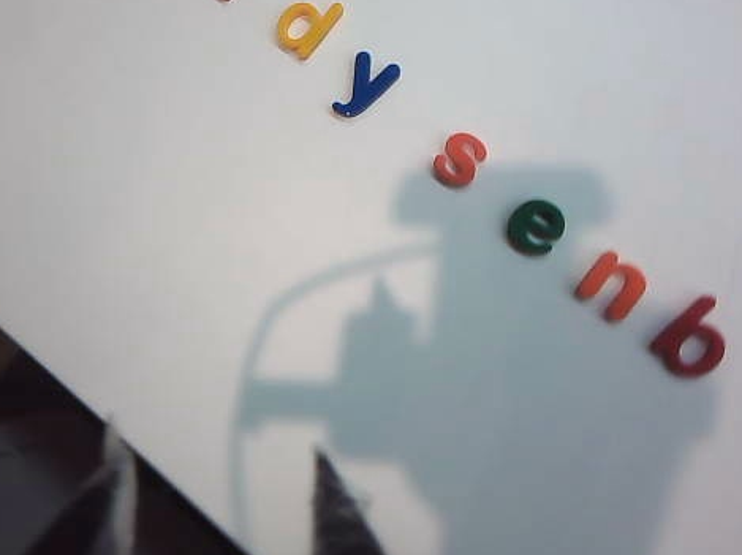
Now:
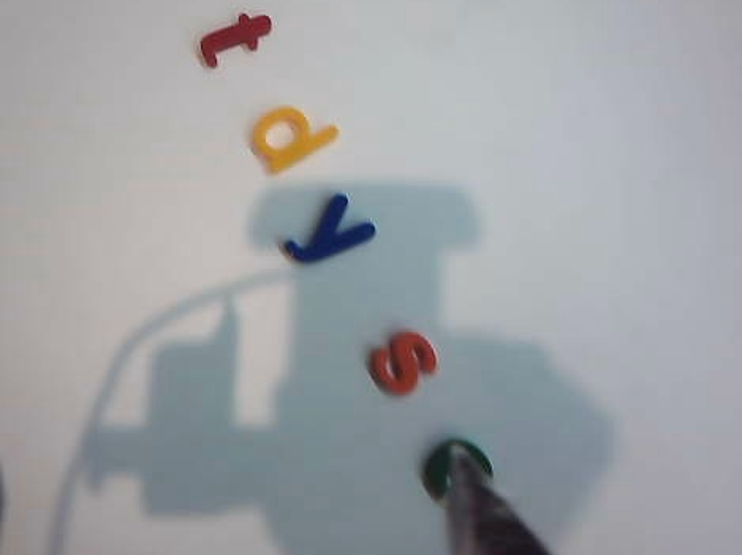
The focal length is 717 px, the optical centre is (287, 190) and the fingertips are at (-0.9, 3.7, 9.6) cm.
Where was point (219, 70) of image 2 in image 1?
out of view
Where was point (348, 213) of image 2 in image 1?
[373, 63]
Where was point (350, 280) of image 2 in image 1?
[394, 115]
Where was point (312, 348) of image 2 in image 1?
[383, 178]
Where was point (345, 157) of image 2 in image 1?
[356, 25]
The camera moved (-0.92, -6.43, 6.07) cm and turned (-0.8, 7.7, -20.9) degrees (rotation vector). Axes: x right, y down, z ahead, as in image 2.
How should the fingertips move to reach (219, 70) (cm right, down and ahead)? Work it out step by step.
Match in image 1: out of view, so can't triangulate
Depth ≈ 29.8 cm
Right of the camera = (x − centre x) × depth ÷ focal length = (219 − 287) × 29.8 ÷ 717 = -2.8 cm
Down from the camera = (y − centre y) × depth ÷ focal length = (70 − 190) × 29.8 ÷ 717 = -5.0 cm
Offset = (right, down, depth) − fingertips = (-2.8, -5.0, 29.8) − (-0.9, 3.7, 9.6) = (-1.9, -8.7, 20.2) cm
Between the fingers? no
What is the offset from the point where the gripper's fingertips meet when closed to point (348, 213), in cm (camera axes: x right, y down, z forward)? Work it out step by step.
Match in image 1: (373, 63)
Lens distortion: small
With the camera's turn undone = (373, 63) rotated by (0.8, -7.7, 20.9) degrees = (319, 76)
Shift in y = 76 − 213 = -137 px
Pixels from centre = 76 − 190 = -114 px
Depth = (focal length × move down − pixels from centre × move ahead) ÷ shift = (717 × (-6.43) − (-114) × 6.07) ÷ (-137) = (-4610.31 − (-691.98)) ÷ (-137) = -3918.33 ÷ (-137) = 28.6 cm
Right of the camera = (x − centre x) × depth ÷ focal length = (348 − 287) × 28.6 ÷ 717 = 2.4 cm
Down from the camera = (y − centre y) × depth ÷ focal length = (213 − 190) × 28.6 ÷ 717 = 0.9 cm
Offset = (right, down, depth) − fingertips = (2.4, 0.9, 28.6) − (-0.9, 3.7, 9.6) = (3.3, -2.8, 19.0) cm
Between the fingers? no
